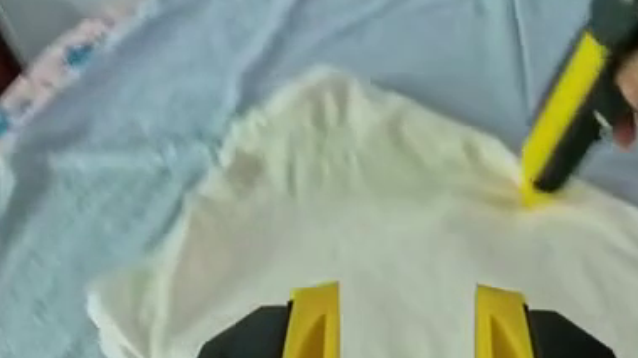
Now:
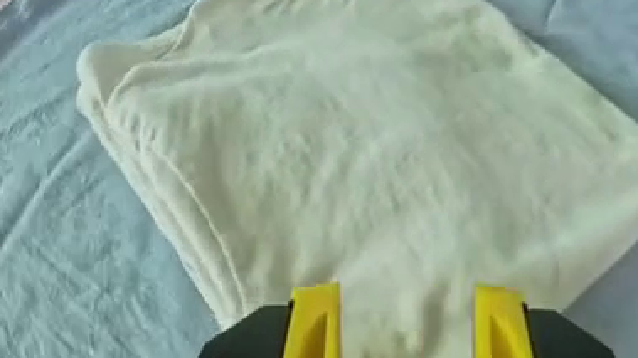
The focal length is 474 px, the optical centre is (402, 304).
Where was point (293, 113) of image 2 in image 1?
[361, 324]
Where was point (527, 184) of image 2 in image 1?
[601, 327]
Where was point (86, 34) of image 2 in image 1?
[73, 258]
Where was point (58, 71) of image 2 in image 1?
[59, 310]
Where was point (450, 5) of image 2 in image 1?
[451, 145]
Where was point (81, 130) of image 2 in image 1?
out of view
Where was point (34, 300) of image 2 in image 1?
out of view
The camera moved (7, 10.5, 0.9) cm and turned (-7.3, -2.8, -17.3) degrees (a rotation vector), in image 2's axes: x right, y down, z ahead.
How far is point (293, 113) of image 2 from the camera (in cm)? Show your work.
Match in image 1: (361, 324)
Lens distortion: too large to triangulate
Estimated depth: about 32.8 cm
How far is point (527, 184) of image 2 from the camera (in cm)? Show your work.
Match in image 1: (601, 327)
Lens distortion: too large to triangulate
Estimated depth: about 32.0 cm
